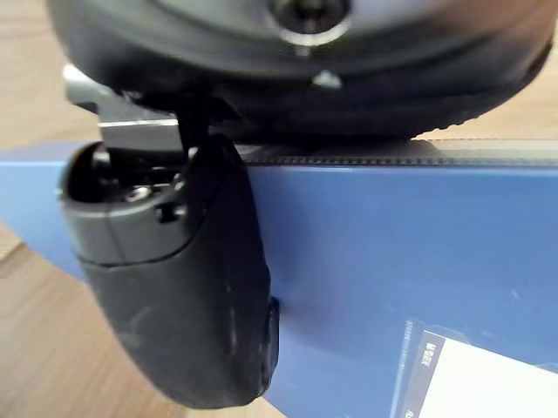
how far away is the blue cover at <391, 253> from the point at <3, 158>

Roughly 15.5 centimeters in a straight line.

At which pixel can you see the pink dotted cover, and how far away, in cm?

I can't see the pink dotted cover here.

